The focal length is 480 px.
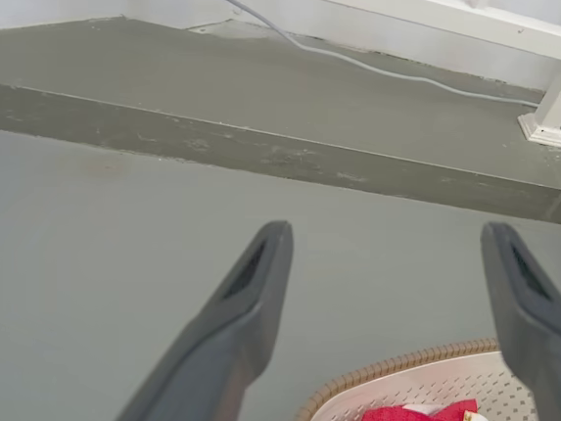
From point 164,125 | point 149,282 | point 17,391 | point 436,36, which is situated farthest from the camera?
point 436,36

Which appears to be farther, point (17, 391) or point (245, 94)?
point (245, 94)

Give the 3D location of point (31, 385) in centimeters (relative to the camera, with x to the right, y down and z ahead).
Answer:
(-22.4, 15.9, 47.4)

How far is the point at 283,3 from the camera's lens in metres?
0.90

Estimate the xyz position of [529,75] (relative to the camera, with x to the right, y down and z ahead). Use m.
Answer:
(0.516, -0.284, 0.929)

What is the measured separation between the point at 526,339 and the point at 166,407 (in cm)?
5.6

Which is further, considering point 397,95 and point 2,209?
point 397,95

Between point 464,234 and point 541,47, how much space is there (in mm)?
301

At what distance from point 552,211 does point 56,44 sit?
2.571ft

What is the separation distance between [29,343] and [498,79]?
0.92 metres

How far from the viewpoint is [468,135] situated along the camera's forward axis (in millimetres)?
738

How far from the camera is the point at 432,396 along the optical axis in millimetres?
396

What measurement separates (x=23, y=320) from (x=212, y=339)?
508mm

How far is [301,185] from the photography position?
70.4 cm

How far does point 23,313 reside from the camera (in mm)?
523

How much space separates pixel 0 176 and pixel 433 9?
59.8 centimetres

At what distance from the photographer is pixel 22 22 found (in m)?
0.76

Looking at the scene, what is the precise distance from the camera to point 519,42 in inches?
25.54

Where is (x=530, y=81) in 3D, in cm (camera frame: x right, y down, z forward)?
(52.3, -27.5, 93.8)

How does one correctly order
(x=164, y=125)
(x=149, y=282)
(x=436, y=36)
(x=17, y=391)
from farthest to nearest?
(x=436, y=36) > (x=164, y=125) > (x=149, y=282) > (x=17, y=391)

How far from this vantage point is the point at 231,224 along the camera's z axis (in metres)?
0.64

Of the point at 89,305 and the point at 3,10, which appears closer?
the point at 89,305

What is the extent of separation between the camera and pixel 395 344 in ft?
1.76
